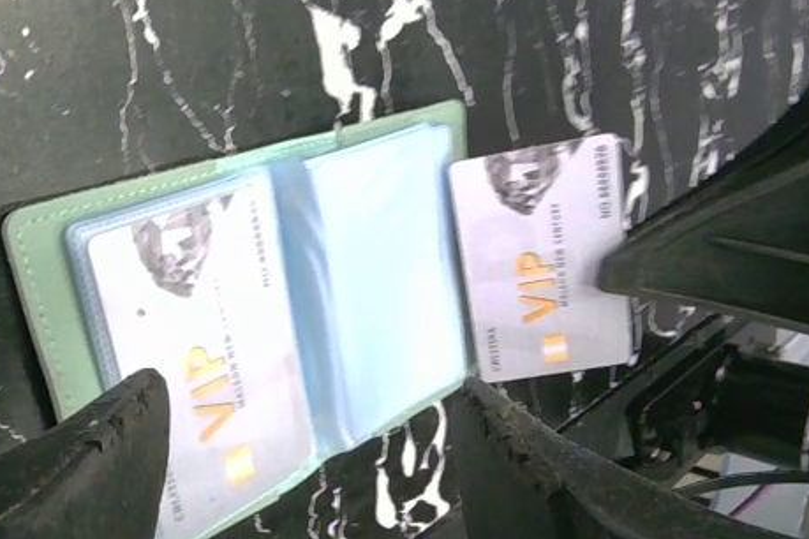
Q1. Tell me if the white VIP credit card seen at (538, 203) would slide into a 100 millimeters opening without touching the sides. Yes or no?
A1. yes

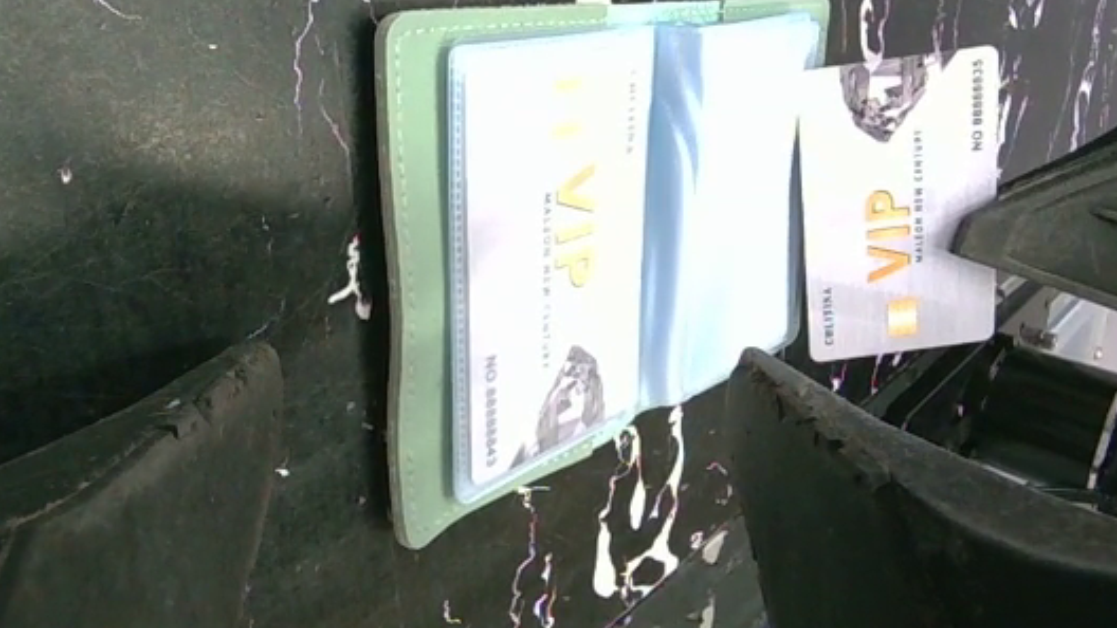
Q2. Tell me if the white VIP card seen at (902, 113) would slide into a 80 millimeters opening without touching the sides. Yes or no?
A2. yes

